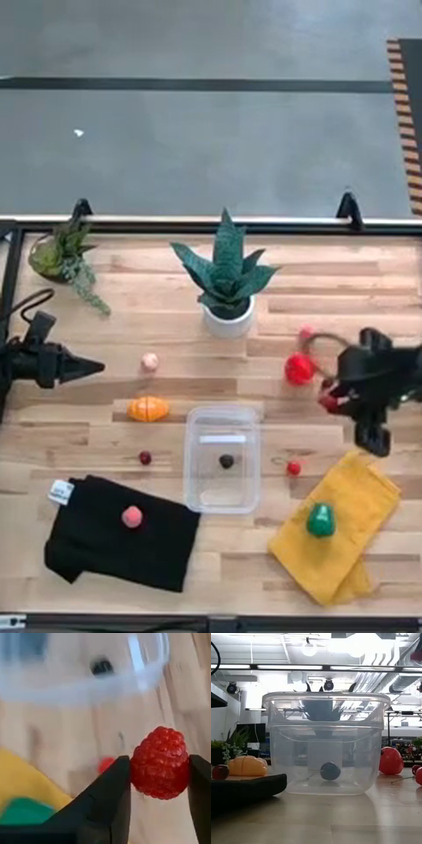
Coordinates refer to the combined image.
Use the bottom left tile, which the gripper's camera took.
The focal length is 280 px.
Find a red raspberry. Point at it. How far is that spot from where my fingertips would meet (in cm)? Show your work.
Where the fingertips would meet: pixel (162, 768), depth ≈ 10.9 cm
Red raspberry: pixel (158, 763), depth ≈ 10.0 cm
Forward = object depth - fingertip depth = 10.0 - 10.9 = -0.9 cm
Right of the fingertips ≈ -0.2 cm
Down from the fingertips ≈ -0.4 cm
Straight-line distance = √(forward² + right² + down²) = √((-0.9)² + (-0.2)² + (-0.4)²) = 1.0 cm
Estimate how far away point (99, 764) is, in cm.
32.2
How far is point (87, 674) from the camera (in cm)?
35.8
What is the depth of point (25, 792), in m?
0.32
